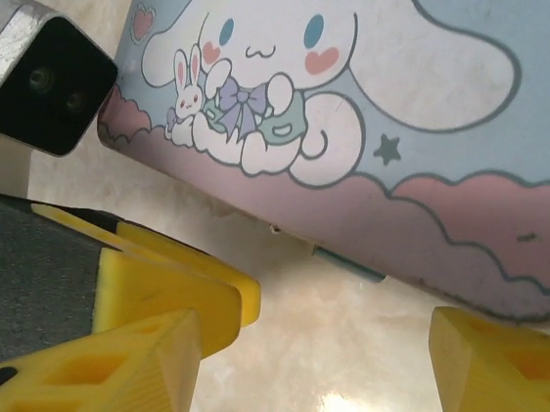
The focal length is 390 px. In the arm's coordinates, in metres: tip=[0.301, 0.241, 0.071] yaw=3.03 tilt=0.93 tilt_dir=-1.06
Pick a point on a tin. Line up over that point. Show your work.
Tin: at (411, 69)
Going straight down, the gripper lands at: (417, 312)
Error right in the image ≈ 0.036 m
Error up in the image ≈ 0.049 m
Image right, in the arm's axes = (cos(yaw), sin(yaw)) = (cos(3.03), sin(3.03)) = (-0.994, 0.111)
Image up, in the arm's axes = (-sin(yaw), cos(yaw)) = (-0.111, -0.994)
Move = error right × image right + error up × image up = 0.036 × (-0.994, 0.111) + 0.049 × (-0.111, -0.994) = (-0.041, -0.045) m
Goal = tip + move = (0.301, 0.241) + (-0.041, -0.045) = (0.260, 0.196) m
Length of the move = √((-0.041)² + (-0.045)²) = 0.061 m
Lined up already (within 0.02 m)? 0.061 ≥ 0.02, so no
